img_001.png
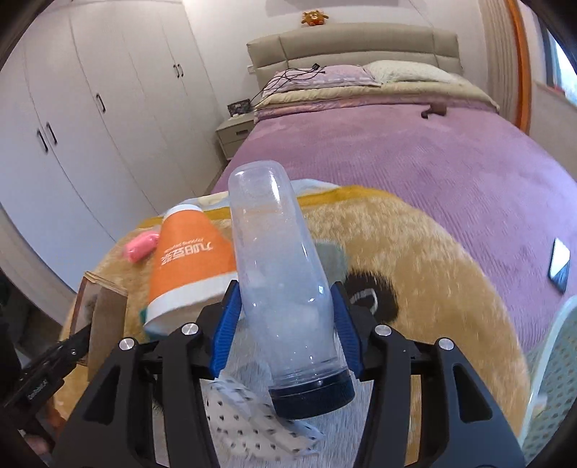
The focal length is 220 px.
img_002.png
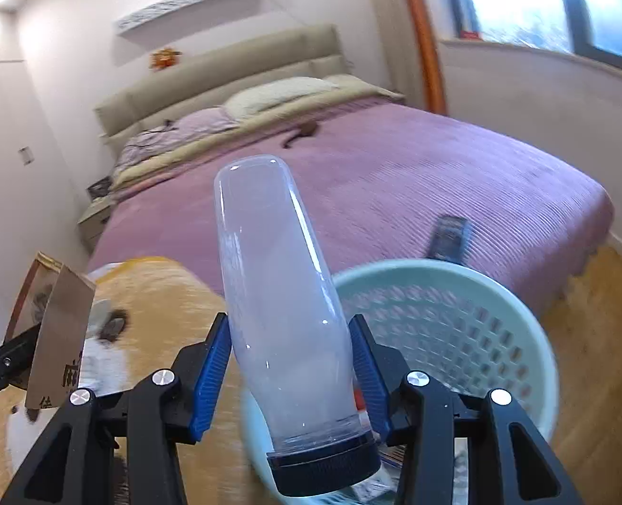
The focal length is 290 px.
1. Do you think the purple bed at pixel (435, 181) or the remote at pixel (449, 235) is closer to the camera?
the remote
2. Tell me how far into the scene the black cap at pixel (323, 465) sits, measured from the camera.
7.9 cm
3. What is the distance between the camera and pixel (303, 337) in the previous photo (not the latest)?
9.8 cm
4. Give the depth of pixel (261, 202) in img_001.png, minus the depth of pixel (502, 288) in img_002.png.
-11.5 cm
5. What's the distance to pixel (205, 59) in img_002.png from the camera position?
164.9 cm
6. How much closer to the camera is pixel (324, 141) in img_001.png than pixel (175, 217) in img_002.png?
15.7 cm
